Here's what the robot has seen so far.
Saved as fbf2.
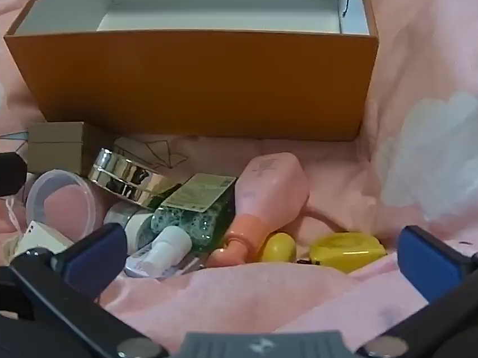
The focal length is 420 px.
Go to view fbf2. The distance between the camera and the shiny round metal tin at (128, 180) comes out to 30.1 cm.
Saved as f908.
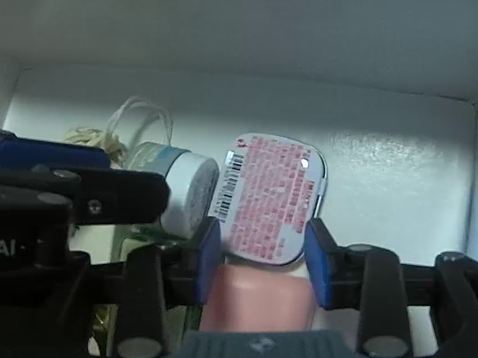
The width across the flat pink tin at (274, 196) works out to 4.4 cm.
